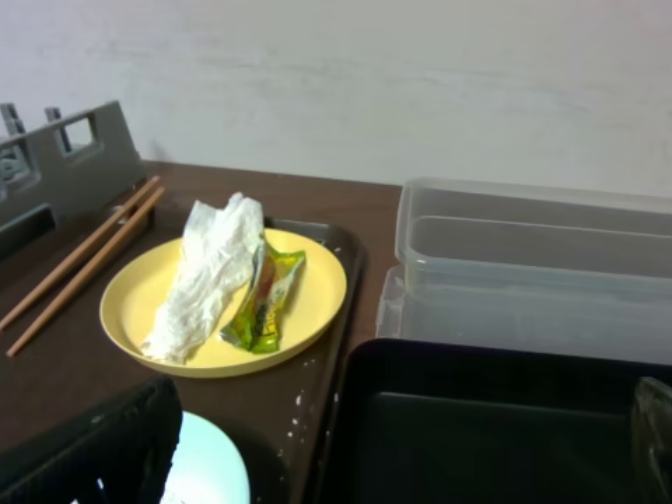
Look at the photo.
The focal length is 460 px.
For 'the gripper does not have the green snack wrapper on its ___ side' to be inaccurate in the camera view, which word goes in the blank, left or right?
left

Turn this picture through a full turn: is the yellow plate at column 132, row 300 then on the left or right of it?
left

